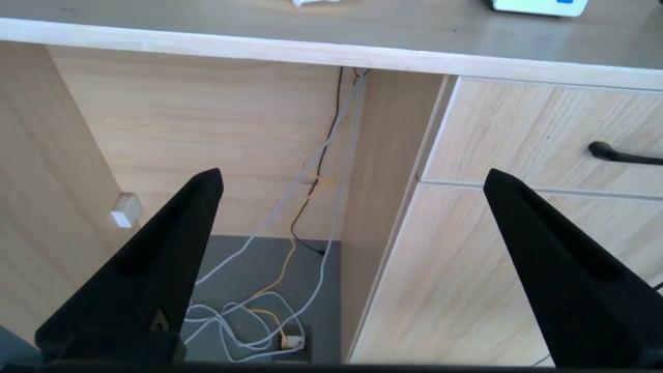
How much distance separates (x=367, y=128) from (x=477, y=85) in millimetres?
470

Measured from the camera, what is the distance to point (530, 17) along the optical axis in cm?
35.6

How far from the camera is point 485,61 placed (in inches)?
10.81

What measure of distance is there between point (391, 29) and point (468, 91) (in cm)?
8.5

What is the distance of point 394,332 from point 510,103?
0.528 meters

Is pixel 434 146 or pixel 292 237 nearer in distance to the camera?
pixel 434 146

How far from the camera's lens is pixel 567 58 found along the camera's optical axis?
285 millimetres

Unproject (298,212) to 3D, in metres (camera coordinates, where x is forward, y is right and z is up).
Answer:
(1.177, -0.122, -0.059)

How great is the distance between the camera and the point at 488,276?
0.524 m

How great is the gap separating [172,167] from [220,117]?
0.259 m

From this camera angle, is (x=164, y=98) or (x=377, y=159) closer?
(x=377, y=159)

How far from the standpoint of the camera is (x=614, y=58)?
0.965ft

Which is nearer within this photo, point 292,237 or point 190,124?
point 190,124

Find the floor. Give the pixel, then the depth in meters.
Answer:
(234, 274), 1.183 meters

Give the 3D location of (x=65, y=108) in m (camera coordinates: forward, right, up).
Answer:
(0.852, -0.667, 0.217)

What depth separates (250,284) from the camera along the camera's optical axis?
1.160 m

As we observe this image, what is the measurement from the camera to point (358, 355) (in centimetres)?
79.4

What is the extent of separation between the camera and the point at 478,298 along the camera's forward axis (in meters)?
0.577
